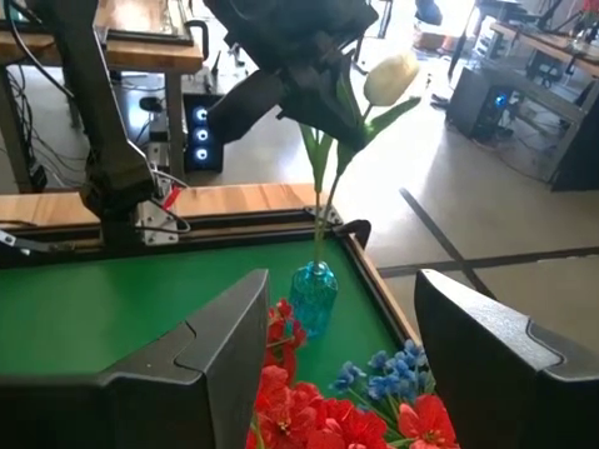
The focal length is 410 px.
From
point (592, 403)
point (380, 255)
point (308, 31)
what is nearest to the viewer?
point (592, 403)

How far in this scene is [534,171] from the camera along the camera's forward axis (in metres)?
3.144

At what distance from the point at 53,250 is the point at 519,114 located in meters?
3.677

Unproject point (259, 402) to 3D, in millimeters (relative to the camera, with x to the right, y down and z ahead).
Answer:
(-17, 78, 179)

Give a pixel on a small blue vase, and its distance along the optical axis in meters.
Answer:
(314, 298), 0.537 meters

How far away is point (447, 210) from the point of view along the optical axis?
2.526 metres

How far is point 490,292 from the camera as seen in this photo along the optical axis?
1952 millimetres

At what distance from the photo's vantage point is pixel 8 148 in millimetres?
1497

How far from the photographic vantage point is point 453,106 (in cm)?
359.6

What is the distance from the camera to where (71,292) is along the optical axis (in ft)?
1.916

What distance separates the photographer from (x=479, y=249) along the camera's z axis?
2.233 meters

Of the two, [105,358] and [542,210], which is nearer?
[105,358]

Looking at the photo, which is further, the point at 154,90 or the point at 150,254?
the point at 154,90

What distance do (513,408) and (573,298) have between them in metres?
2.404

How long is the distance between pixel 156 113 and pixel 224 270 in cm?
197.7

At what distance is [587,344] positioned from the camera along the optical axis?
176.3 cm

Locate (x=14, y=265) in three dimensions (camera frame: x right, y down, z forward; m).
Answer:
(-0.415, 0.060, 0.603)

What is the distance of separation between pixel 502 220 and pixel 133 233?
2433 millimetres
